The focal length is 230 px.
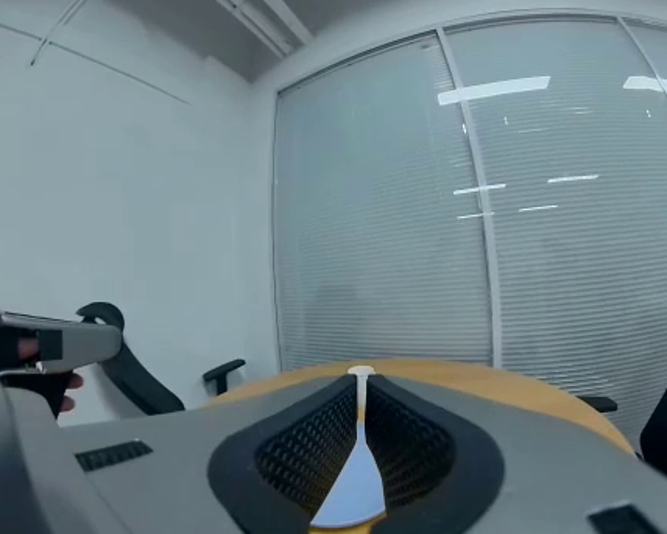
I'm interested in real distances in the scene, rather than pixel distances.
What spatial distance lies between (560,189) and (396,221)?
27.06 inches

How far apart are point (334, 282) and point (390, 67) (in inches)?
46.39

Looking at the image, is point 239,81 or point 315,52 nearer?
point 315,52

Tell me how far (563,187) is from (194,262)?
1.703 m

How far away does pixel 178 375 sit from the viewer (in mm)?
1006

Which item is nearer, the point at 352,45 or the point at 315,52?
the point at 352,45

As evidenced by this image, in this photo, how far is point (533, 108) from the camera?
64.4 centimetres

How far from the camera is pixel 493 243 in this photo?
757mm

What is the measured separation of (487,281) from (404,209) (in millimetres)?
453

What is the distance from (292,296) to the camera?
125.0cm

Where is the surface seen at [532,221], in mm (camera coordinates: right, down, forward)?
(735, -165, 680)

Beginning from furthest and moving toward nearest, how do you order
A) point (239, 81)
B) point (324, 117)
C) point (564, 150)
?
point (239, 81) → point (324, 117) → point (564, 150)

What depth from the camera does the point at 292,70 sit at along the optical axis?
1.305m

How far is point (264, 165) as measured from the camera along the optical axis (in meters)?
1.351

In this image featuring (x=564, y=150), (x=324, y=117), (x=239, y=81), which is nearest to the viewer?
(x=564, y=150)

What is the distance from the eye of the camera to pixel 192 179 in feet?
3.810

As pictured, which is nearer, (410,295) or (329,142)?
(410,295)

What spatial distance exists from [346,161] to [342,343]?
0.891 metres

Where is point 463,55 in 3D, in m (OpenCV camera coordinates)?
(0.600, -1.044, 0.784)

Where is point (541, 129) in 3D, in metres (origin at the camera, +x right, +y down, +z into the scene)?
(0.826, -0.559, 0.638)

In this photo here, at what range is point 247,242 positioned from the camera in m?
1.382

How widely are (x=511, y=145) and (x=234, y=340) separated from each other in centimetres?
169.0

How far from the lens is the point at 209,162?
4.098ft
